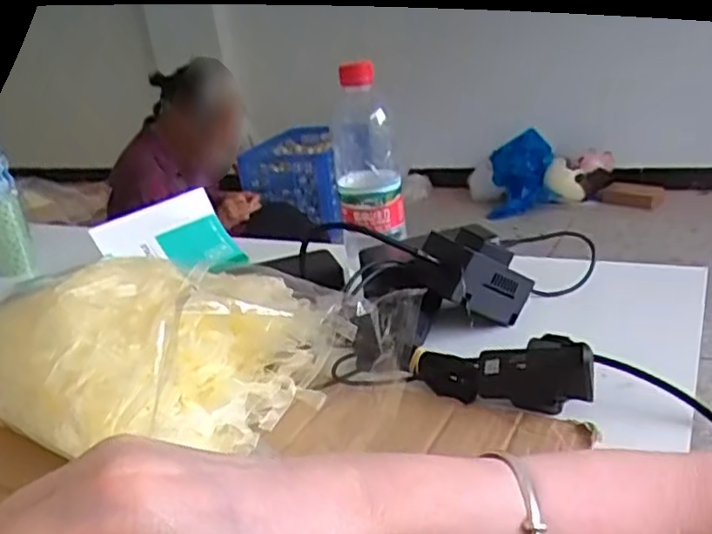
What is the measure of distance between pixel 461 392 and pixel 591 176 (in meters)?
2.54

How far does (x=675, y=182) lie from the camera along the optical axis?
2.53 m

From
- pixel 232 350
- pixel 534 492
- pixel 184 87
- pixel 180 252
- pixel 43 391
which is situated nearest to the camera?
pixel 534 492

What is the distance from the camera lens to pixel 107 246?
2.384 ft

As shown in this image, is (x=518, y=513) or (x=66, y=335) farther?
(x=66, y=335)

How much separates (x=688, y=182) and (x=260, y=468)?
259.8cm

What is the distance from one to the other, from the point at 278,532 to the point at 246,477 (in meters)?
0.02

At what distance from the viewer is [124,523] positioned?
0.17 metres

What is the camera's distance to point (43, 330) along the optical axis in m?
0.47

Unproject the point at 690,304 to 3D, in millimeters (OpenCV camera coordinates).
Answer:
(325, 37, 652)

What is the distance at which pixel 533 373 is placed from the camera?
43.6cm

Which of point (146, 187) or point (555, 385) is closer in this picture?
point (555, 385)

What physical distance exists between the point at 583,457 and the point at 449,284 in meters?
0.28

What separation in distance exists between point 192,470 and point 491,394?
295mm

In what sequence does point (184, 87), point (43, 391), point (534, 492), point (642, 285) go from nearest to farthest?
1. point (534, 492)
2. point (43, 391)
3. point (642, 285)
4. point (184, 87)

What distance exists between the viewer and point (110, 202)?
1.84 meters

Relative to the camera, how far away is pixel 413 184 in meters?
2.94

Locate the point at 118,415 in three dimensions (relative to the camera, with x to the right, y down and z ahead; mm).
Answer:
(-141, 88, 398)

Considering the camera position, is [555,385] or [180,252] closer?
[555,385]

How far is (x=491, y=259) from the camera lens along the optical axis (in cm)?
54.9

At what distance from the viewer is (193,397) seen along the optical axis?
0.45m

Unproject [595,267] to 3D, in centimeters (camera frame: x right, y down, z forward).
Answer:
(22.5, 0.0, 63.0)

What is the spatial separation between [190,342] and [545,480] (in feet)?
0.92
